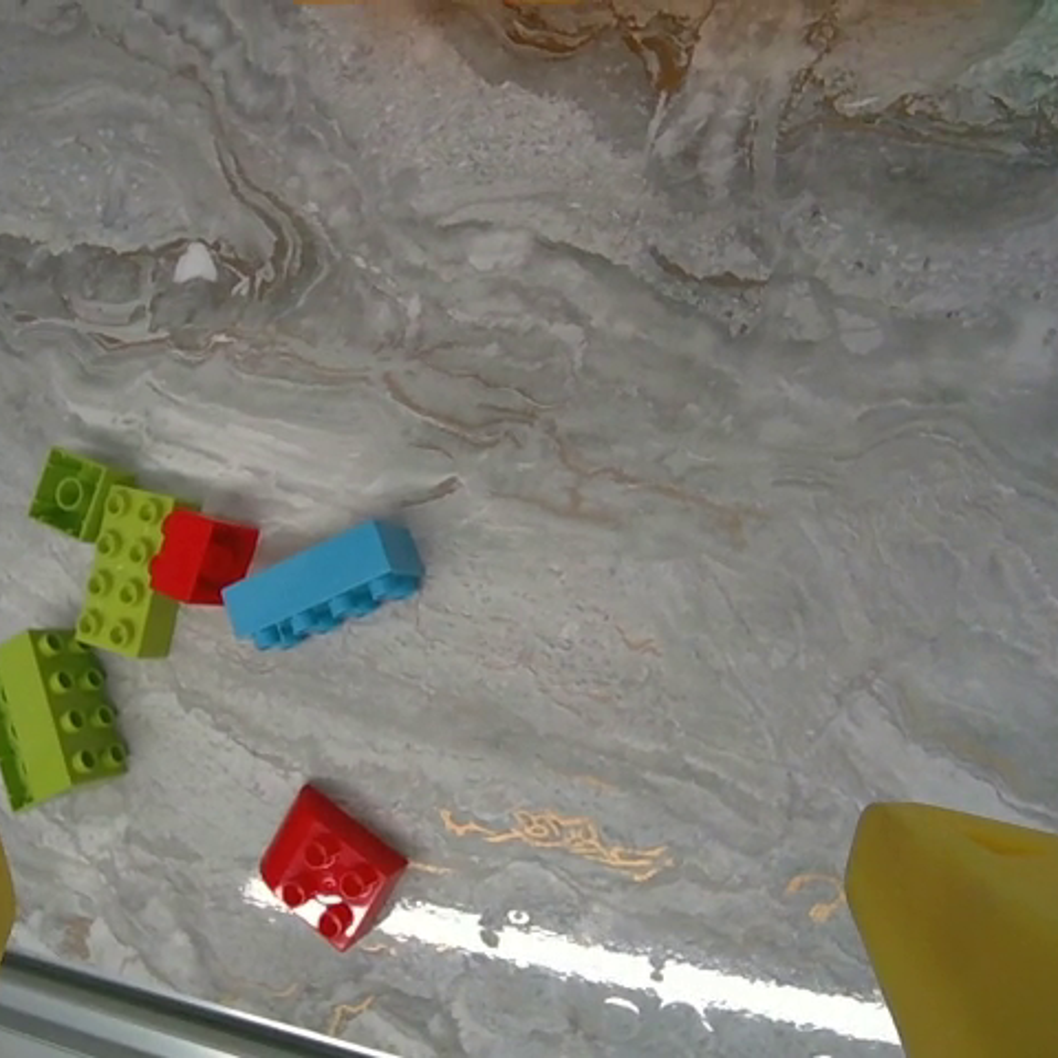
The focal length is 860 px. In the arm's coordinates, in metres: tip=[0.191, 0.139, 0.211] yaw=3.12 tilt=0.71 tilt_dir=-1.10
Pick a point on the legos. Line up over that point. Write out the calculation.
Legos: at (325, 587)
Spot straight below the gripper: (661, 733)
Gap right in the picture ~ -0.102 m
Gap up in the picture ~ 0.050 m
Picture right, in the arm's axes = (cos(yaw), sin(yaw)) = (cos(3.12), sin(3.12)) = (-1.000, 0.022)
Picture up, in the arm's axes = (-sin(yaw), cos(yaw)) = (-0.022, -1.000)
Move = gap right * picture right + gap up * picture up = -0.102 * (-1.000, 0.022) + 0.050 * (-0.022, -1.000) = (0.101, -0.052) m
Target = tip + move = (0.191, 0.139) + (0.101, -0.052) = (0.292, 0.087) m
Distance to move = sqrt(0.101**2 + (-0.052)**2) = 0.114 m
Lined up before the move (within 0.02 m)? 0.114 >= 0.02, so no
